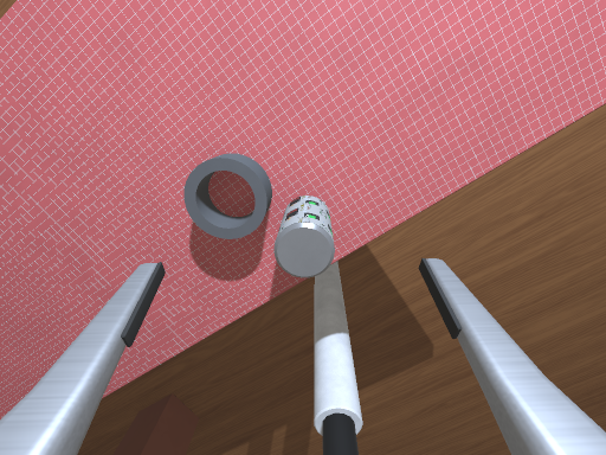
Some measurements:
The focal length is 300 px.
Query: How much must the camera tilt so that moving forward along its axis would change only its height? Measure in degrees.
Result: 20
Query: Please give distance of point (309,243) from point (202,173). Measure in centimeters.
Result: 16.4
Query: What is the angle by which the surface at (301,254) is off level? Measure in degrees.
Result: 0
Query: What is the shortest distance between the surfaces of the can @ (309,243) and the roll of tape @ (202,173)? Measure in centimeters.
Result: 2.3
